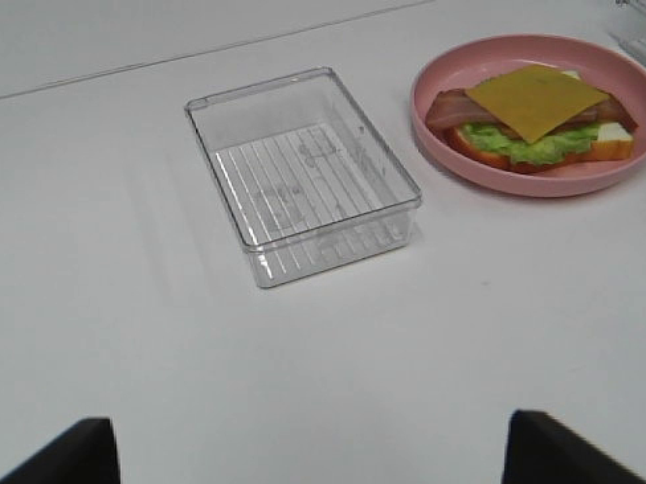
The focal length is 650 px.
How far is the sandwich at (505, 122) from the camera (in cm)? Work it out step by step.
Physical size ≈ 15.7 cm
Opposite edges: (434, 134), (622, 105)
Size in the image = √((622 − 434)² + (134 − 105)²) = 190 px
Depth = focal length × physical size ÷ size in the image = 650 × 15.7 ÷ 190 = 53.7 cm
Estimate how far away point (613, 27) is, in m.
0.68
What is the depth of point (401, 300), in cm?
46.1
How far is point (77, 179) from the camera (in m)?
0.57
